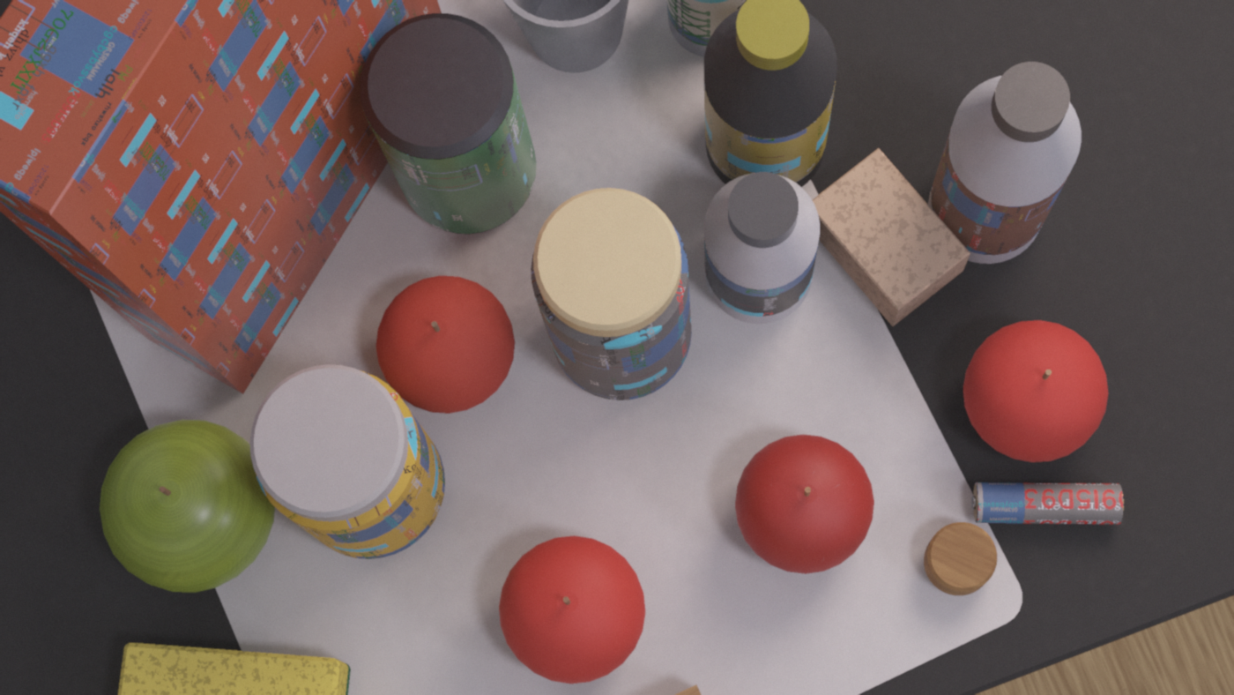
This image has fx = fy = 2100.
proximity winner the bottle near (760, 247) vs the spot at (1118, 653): the bottle near (760, 247)
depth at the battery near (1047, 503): 94.4cm
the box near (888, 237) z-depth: 96.1cm
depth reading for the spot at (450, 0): 103.3cm
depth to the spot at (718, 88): 90.0cm
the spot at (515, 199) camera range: 98.5cm
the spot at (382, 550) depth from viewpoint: 94.8cm
